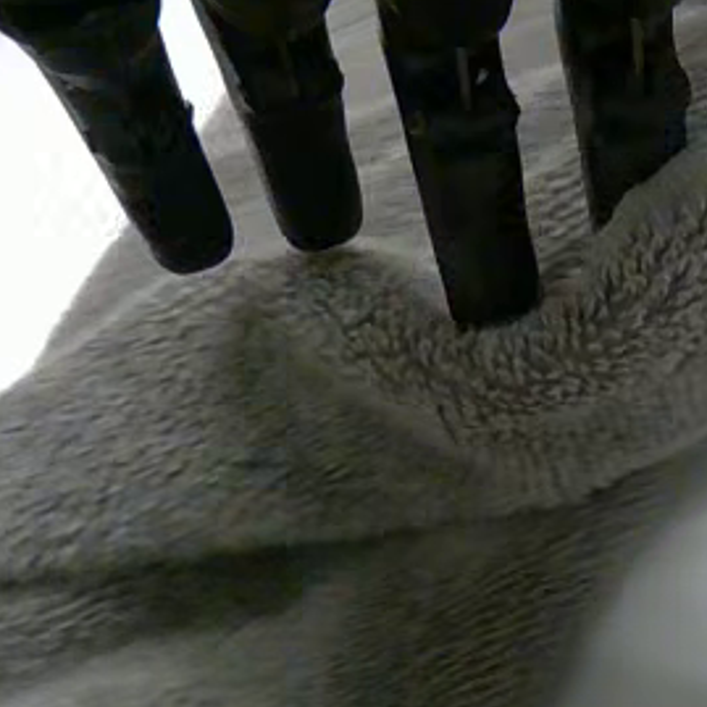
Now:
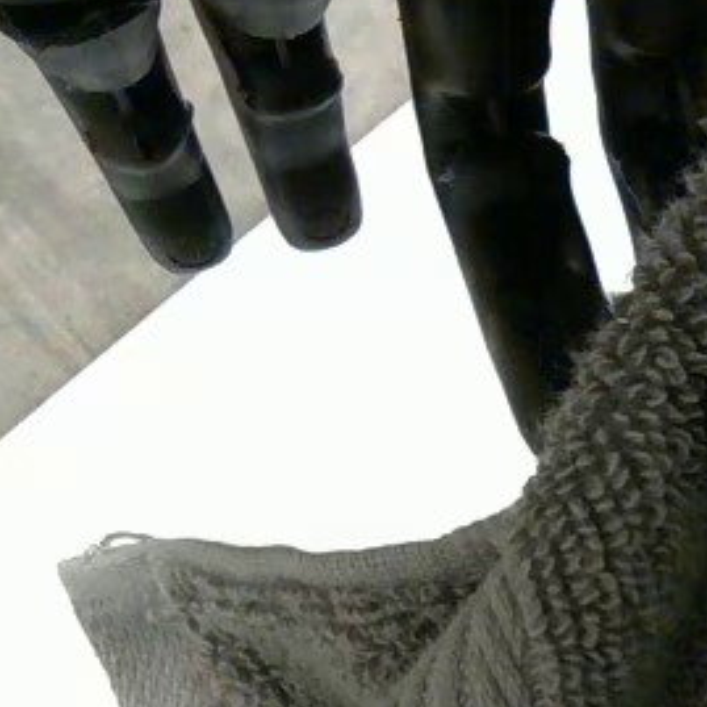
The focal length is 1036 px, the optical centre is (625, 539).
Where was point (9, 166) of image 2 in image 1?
out of view
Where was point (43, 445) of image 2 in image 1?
out of view
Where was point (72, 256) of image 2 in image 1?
out of view
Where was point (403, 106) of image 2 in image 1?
out of view
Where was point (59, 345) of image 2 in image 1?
out of view
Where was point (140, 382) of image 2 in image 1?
out of view
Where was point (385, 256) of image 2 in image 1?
out of view
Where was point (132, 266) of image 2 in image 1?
out of view
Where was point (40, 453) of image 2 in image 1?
out of view
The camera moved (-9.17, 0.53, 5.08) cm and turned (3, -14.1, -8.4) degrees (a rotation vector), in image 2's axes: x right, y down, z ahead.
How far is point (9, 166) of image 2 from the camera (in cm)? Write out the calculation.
In image 1: out of view, so can't triangulate
Depth by eye ≈ 53.7 cm
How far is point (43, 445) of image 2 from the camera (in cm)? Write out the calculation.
In image 1: out of view, so can't triangulate
Depth by eye ≈ 50.8 cm
